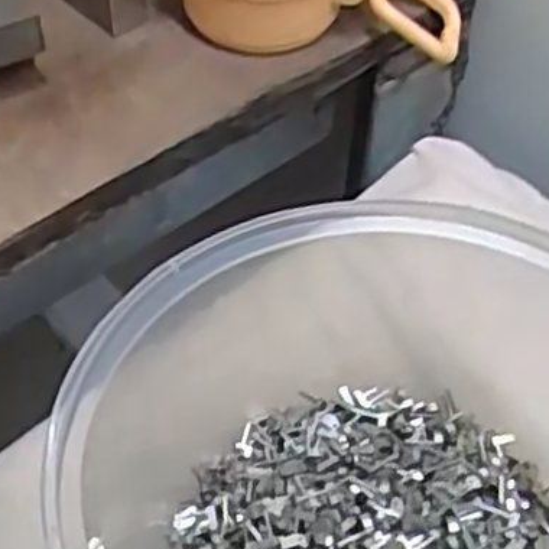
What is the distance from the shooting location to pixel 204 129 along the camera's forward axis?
331mm

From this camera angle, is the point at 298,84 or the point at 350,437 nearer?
the point at 350,437

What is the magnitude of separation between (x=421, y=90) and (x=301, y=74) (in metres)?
0.067

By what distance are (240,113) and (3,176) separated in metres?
0.083

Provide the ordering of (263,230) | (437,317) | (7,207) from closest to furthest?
1. (263,230)
2. (437,317)
3. (7,207)

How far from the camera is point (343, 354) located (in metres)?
0.274

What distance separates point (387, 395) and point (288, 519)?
47mm

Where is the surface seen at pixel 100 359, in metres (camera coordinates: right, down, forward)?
(-0.038, 0.018, 0.212)

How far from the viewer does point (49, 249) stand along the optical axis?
1.023 ft

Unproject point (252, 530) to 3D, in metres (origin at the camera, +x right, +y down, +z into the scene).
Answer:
(-0.006, 0.063, 0.244)

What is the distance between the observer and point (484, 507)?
24.6cm

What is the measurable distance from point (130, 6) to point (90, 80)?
3.8cm

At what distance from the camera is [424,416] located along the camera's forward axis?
0.870 ft

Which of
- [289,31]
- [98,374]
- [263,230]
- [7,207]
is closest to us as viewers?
[98,374]

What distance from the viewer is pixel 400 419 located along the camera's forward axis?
0.265 meters

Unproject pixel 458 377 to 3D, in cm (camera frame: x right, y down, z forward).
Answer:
(4.9, 2.8, 26.7)

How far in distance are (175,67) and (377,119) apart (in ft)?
0.278

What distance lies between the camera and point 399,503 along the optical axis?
0.801 ft

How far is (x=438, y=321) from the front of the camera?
0.269 metres

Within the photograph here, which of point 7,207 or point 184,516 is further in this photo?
point 7,207

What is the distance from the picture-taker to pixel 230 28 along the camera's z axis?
1.131ft

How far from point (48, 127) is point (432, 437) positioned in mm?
167

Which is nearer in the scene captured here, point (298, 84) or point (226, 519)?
point (226, 519)
